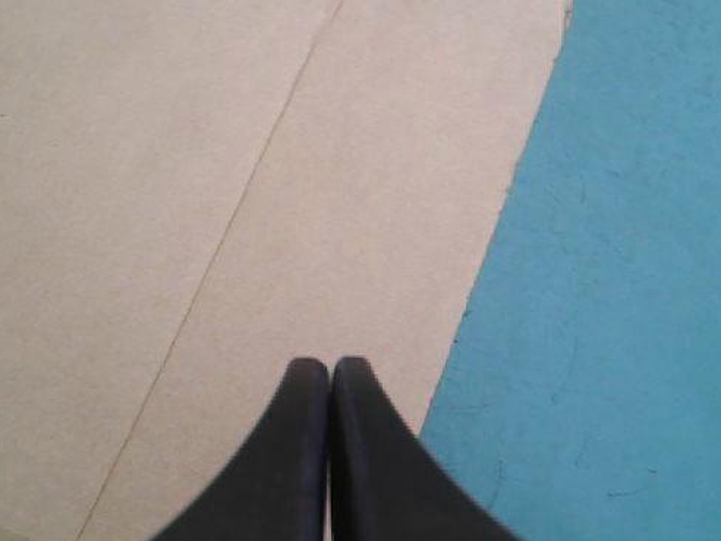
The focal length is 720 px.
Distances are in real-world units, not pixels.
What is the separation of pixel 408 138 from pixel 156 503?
0.173 meters

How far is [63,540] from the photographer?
0.260 meters

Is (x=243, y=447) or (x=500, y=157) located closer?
(x=243, y=447)

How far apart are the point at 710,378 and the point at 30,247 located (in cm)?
27.1

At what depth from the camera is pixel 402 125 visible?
0.305 m

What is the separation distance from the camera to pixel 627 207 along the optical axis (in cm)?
30.9

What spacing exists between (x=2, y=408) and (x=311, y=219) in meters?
0.135

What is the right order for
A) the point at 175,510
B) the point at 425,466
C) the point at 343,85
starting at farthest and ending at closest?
the point at 343,85, the point at 175,510, the point at 425,466

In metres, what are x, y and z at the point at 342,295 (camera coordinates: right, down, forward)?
(-0.007, 0.010, 0.288)

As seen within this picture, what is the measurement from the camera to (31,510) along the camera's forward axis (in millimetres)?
260

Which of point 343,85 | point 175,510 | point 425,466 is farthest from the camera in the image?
point 343,85

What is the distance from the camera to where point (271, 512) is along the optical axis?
7.6 cm

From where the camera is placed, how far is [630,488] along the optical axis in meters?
0.288

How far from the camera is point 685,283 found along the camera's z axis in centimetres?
30.5

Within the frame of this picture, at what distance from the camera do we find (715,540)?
0.945 ft

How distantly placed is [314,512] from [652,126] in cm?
28.6

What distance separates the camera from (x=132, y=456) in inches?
10.55

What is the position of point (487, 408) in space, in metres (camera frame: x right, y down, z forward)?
(0.048, 0.053, 0.287)

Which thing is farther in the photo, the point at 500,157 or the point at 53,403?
the point at 500,157

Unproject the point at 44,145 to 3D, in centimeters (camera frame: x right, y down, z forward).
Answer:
(-12.8, -5.0, 28.5)

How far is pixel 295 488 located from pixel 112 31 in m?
0.269

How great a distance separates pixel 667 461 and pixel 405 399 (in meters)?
0.102

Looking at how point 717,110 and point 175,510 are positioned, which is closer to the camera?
point 175,510
